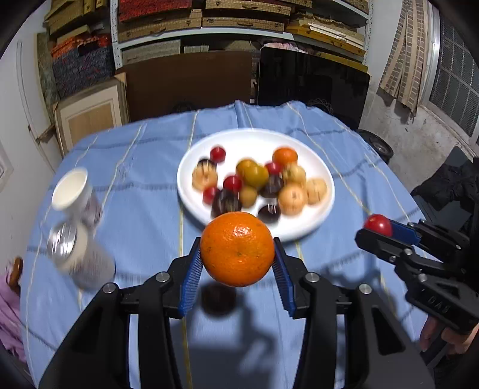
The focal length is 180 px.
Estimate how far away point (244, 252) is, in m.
0.093
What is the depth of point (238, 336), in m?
0.161
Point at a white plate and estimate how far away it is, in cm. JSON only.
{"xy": [253, 143], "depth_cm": 36.9}
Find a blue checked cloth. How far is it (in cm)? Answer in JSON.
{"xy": [251, 347], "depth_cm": 15.2}
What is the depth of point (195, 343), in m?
0.152
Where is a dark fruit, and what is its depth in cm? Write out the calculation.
Position in the image: (270, 214)
Endpoints: (258, 214), (280, 214)
Size in the image = 280 − 258 = 22 px
Physical size ≈ 3.0 cm
Distance from the camera = focal length × physical size / size in the image = 180 × 3.0 / 22 = 24.5 cm
